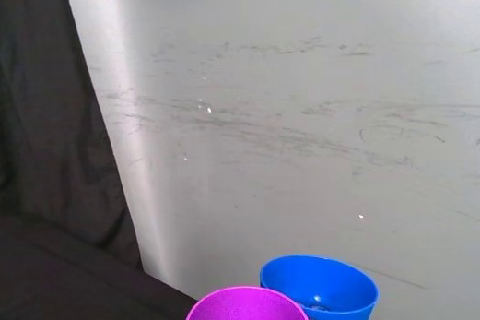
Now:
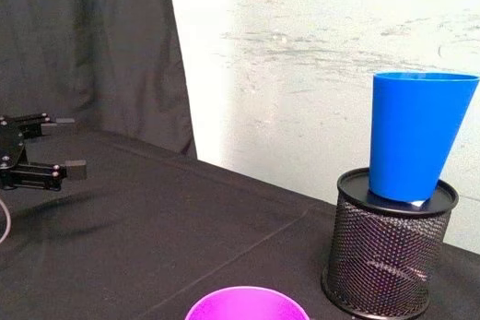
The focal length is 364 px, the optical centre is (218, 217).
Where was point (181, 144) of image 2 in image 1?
[114, 215]
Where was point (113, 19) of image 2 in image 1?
[24, 95]
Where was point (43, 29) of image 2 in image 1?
out of view
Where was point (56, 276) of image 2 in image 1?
out of view
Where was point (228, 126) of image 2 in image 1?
[165, 191]
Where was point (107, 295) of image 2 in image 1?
out of view
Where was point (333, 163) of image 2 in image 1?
[271, 236]
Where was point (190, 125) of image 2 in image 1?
[122, 195]
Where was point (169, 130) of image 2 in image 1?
[99, 202]
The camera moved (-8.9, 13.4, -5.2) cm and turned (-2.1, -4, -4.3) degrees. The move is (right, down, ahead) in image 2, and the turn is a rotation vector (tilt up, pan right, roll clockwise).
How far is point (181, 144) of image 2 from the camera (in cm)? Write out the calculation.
In image 1: (114, 215)
Lens distortion: small
Corrected for the turn = (114, 215) rotated by (2.1, 4, 4.3) degrees = (142, 195)
Disparity in y = 195 - 144 = 51 px
Pixels from centre = 195 - 217 = -22 px
Depth = (focal length * move down - pixels from centre * move ahead) / disparity = (364 * 13.4 - (-22) * (-5.2)) / 51 = (4877.6 - 114.4) / 51 = 4763.2 / 51 = 93.4 cm
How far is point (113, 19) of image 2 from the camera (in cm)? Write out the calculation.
In image 1: (24, 95)
Lens distortion: small
Corrected for the turn = (24, 95) rotated by (2.1, 4, 4.3) degrees = (63, 71)
Disparity in y = 71 - 19 = 52 px
Pixels from centre = 71 - 217 = -146 px
Depth = (focal length * move down - pixels from centre * move ahead) / disparity = (364 * 13.4 - (-146) * (-5.2)) / 52 = (4877.6 - 759.2) / 52 = 4118.4 / 52 = 79.2 cm
